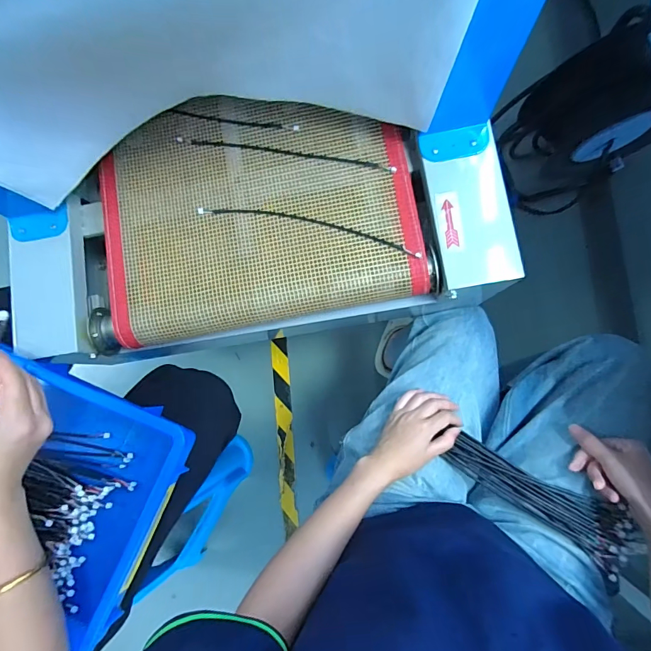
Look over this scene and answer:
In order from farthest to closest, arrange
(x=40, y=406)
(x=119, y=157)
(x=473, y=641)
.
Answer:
(x=119, y=157) > (x=40, y=406) > (x=473, y=641)

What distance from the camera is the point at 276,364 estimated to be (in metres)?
1.04

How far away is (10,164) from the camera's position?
0.42m

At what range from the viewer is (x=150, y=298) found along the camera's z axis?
0.49 m

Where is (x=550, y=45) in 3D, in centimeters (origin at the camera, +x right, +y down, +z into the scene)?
(60.5, -75.4, 104.7)

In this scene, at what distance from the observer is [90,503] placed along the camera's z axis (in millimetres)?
488

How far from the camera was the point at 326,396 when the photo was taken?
101.4 cm

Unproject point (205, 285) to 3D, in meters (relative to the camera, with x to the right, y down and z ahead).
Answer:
(-0.154, -0.051, 0.499)

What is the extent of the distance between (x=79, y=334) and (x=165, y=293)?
115 mm

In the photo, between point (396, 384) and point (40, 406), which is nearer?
point (40, 406)

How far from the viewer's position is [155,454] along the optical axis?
19.13 inches

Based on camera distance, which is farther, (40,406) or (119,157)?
(119,157)

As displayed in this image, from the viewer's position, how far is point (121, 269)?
1.619 feet

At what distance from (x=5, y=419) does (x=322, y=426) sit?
75.1cm

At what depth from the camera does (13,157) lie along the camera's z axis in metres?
0.42

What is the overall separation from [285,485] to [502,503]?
0.63m

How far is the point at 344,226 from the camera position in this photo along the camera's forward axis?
1.545ft

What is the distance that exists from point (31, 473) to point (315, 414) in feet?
2.07

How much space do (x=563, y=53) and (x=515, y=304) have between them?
0.68 m

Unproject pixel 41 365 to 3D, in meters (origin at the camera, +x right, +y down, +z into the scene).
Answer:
(-0.345, 0.049, 0.473)

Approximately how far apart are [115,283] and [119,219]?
8.4cm

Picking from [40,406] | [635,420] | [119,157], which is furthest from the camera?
[119,157]
